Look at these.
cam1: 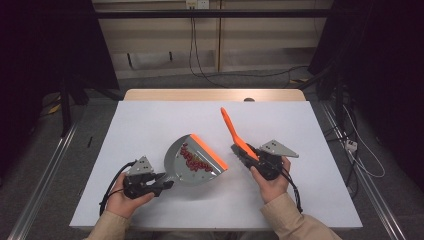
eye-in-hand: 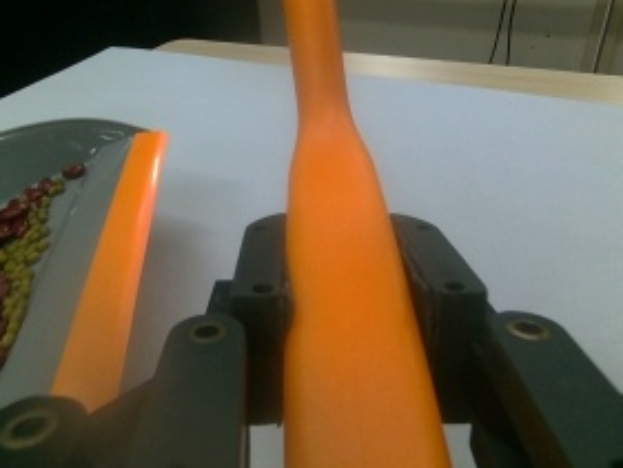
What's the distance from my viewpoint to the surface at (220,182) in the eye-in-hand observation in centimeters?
29.9
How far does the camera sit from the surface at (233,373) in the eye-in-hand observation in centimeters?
6.2
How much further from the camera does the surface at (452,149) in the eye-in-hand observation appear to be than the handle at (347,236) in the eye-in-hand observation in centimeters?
20.8
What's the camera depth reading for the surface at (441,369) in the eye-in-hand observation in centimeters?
7.9
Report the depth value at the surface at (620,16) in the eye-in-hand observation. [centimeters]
117.7
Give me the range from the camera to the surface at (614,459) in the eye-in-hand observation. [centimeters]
4.8
